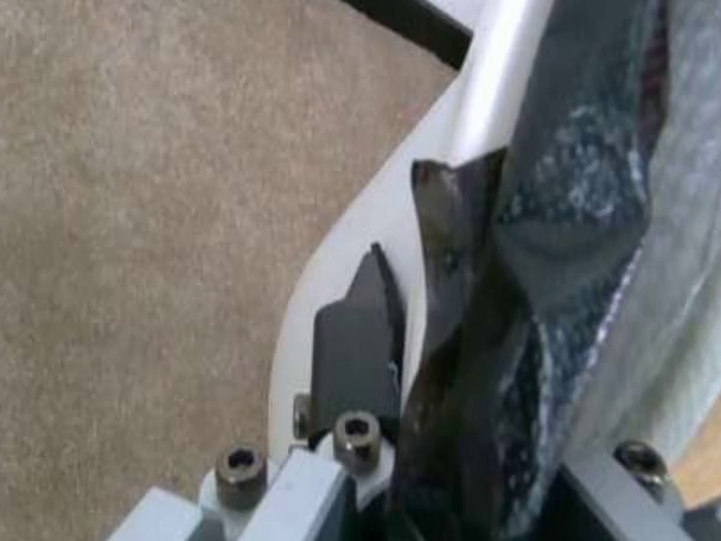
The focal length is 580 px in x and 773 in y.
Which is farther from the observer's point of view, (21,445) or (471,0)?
(471,0)

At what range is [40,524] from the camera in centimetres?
37.6

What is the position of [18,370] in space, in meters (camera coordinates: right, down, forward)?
(-0.238, 0.052, 0.392)

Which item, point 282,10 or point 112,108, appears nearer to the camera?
point 112,108

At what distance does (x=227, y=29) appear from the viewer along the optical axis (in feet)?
1.973

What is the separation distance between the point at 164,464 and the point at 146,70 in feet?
0.874

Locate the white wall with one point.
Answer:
(369, 212)

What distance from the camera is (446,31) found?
0.823 meters

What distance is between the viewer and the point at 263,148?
0.593m

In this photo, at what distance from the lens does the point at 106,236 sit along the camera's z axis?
45.9 cm

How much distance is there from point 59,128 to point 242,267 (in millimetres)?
175

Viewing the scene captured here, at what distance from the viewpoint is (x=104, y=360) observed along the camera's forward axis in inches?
17.05

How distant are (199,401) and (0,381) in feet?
0.481

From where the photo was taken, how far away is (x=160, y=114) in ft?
1.714

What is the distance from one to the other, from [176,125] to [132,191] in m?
0.072

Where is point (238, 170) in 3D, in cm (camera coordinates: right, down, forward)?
(-11.9, -7.4, 56.5)

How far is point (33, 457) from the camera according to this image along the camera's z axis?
38.4 centimetres

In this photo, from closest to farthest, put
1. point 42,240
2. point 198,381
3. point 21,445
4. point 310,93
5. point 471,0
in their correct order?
point 21,445, point 42,240, point 198,381, point 310,93, point 471,0
